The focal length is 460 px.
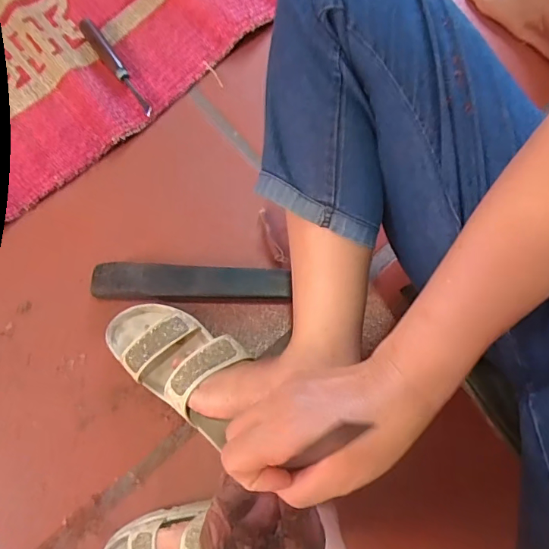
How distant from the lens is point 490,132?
1.121 ft

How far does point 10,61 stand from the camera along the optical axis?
0.632 m

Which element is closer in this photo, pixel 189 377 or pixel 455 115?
pixel 455 115

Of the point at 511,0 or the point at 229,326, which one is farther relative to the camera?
the point at 511,0

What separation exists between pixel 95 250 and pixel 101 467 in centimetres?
25.1

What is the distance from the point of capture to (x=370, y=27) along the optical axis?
1.102 ft

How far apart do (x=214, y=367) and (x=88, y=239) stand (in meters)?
0.244

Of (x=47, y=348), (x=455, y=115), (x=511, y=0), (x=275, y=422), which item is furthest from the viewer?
(x=511, y=0)

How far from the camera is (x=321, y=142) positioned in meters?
0.365

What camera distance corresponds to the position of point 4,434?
0.517 m

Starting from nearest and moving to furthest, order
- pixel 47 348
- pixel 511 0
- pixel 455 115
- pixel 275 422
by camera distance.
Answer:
pixel 275 422, pixel 455 115, pixel 47 348, pixel 511 0

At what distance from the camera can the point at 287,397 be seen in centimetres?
27.1

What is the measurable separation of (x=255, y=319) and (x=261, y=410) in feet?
0.871

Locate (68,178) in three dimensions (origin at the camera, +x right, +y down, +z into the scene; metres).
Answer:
(-0.263, -0.123, 0.587)

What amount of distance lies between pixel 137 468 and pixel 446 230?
0.404m

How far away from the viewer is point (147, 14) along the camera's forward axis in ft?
2.124

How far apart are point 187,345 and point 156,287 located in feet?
0.243

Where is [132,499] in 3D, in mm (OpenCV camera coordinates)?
(-153, 242, 495)

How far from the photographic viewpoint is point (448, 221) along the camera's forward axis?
0.363 meters

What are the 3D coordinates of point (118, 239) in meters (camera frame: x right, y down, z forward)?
(-0.194, -0.044, 0.571)

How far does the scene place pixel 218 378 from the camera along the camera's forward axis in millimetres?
447

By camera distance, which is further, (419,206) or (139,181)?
(139,181)

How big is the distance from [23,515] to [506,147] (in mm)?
586
